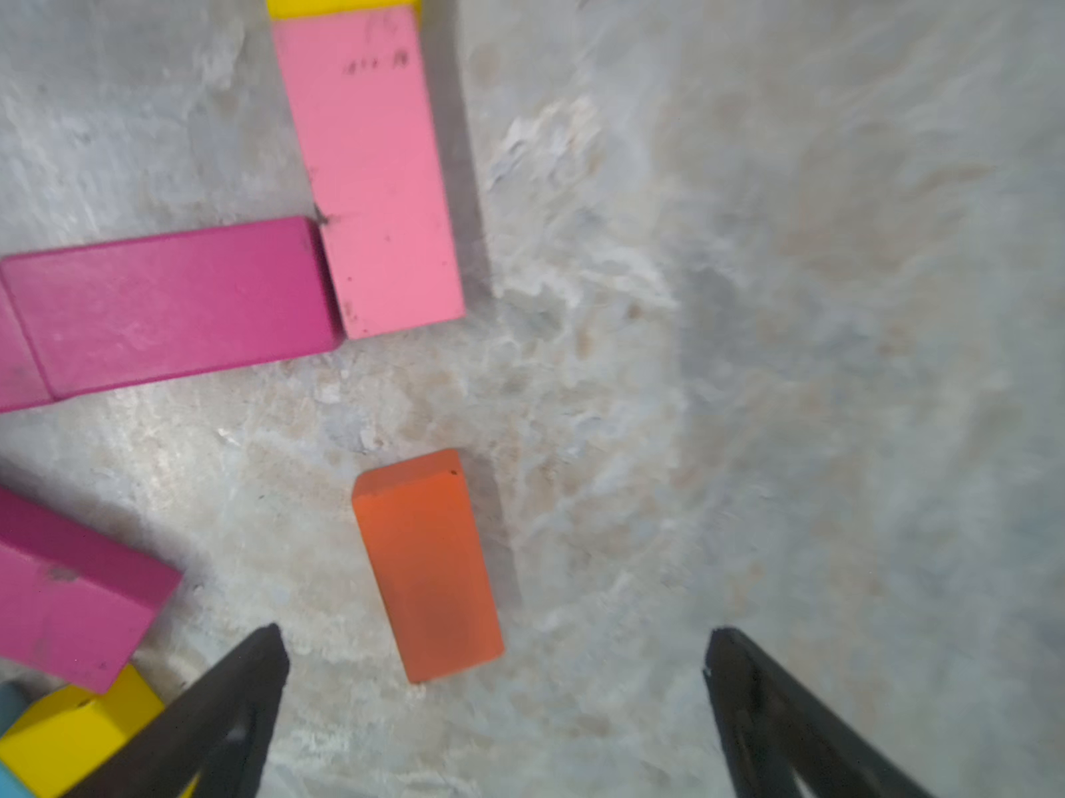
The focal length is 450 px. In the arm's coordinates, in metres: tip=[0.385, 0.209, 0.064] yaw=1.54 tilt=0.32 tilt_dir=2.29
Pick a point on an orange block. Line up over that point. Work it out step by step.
Orange block: pixel (427, 566)
Where the gripper would land: (481, 565)
Gap right in the image ≈ -0.014 m
Gap up in the image ≈ 0.001 m
Image right, in the arm's axes = (cos(yaw), sin(yaw)) = (cos(1.54), sin(1.54)) = (0.031, 1.000)
Image up, in the arm's axes = (-sin(yaw), cos(yaw)) = (-1.000, 0.031)
Move = gap right · image right + gap up · image up = -0.014 · (0.031, 1.000) + 0.001 · (-1.000, 0.031) = (-0.001, -0.014) m
Goal = tip + move = (0.385, 0.209) + (-0.001, -0.014) = (0.384, 0.195) m
Length of the move = √((-0.001)² + (-0.014)²) = 0.014 m
Lined up before the move (within 0.02 m)? 0.014 < 0.02, so yes
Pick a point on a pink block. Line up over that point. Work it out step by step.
Pink block: pixel (371, 174)
Where the gripper would land: (481, 565)
Gap right in the image ≈ -0.023 m
Gap up in the image ≈ 0.092 m
Image right, in the arm's axes = (cos(yaw), sin(yaw)) = (cos(1.54), sin(1.54)) = (0.031, 1.000)
Image up, in the arm's axes = (-sin(yaw), cos(yaw)) = (-1.000, 0.031)
Move = gap right · image right + gap up · image up = -0.023 · (0.031, 1.000) + 0.092 · (-1.000, 0.031) = (-0.093, -0.020) m
Goal = tip + move = (0.385, 0.209) + (-0.093, -0.020) = (0.292, 0.189) m
Length of the move = √((-0.093)² + (-0.020)²) = 0.095 m
Lined up before the move (within 0.02 m)? 0.095 ≥ 0.02, so no
